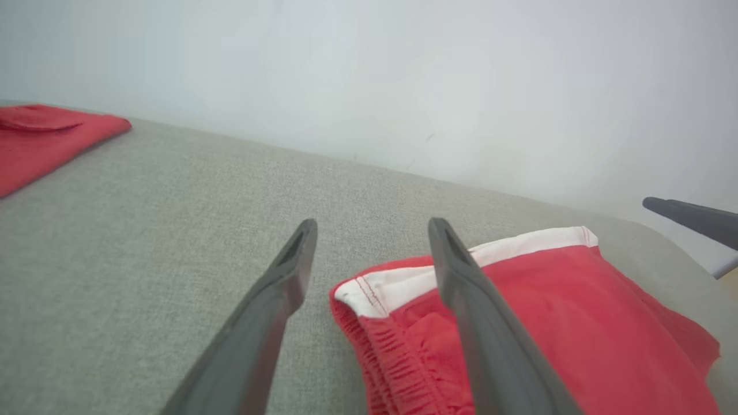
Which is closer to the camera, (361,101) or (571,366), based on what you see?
(571,366)

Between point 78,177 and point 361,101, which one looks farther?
point 361,101

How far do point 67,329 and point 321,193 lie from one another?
0.603ft

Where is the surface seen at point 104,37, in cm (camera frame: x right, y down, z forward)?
(-35.3, -24.4, 34.6)

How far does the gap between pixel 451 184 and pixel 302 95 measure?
260 mm

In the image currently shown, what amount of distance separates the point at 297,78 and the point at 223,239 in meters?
0.312

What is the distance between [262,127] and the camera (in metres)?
0.444

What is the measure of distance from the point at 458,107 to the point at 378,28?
0.570ft

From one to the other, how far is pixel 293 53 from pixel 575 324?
44.7 cm

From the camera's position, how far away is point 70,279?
0.458 feet

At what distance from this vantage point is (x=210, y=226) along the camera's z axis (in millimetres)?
190

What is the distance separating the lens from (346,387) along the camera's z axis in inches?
5.49

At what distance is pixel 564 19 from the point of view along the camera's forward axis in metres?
0.383

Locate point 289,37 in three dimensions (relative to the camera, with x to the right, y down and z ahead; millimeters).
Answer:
(-107, -249, 371)

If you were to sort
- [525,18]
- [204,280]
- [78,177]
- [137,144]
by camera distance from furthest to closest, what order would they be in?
[525,18] > [137,144] > [78,177] > [204,280]

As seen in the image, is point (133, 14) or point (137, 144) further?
point (133, 14)

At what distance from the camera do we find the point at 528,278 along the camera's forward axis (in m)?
0.232

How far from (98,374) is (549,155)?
25.68 inches

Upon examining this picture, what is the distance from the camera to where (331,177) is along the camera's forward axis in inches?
11.32

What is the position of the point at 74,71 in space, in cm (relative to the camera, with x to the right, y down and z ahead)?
(-41.6, -21.1, 36.5)

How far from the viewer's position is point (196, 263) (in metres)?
0.166

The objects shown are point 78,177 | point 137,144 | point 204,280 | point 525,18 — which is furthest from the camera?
point 525,18

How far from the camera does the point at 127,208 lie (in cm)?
18.4
